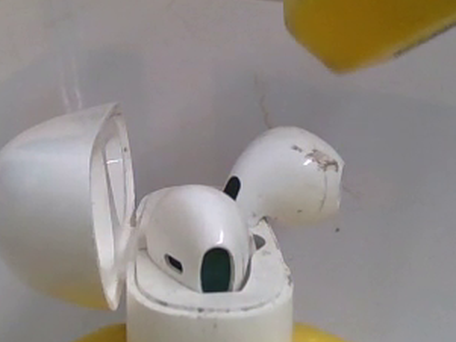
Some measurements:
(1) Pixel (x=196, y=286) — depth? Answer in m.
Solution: 0.071
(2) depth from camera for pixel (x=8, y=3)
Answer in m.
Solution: 0.659
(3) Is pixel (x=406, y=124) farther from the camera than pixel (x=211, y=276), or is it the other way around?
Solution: pixel (x=406, y=124)
